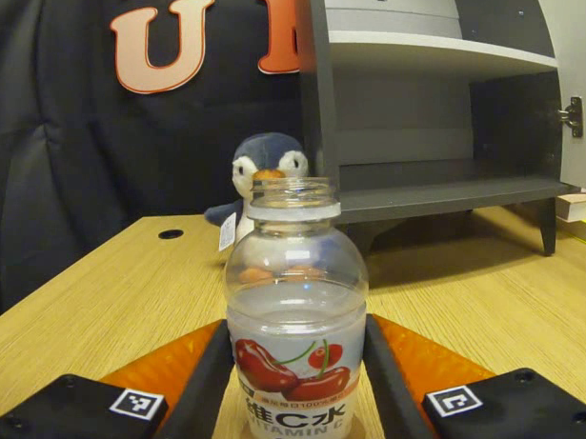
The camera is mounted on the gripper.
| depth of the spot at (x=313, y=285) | 4.6 inches |
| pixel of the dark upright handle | can't see any dark upright handle |
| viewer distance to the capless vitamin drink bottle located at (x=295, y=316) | 4.4 inches |
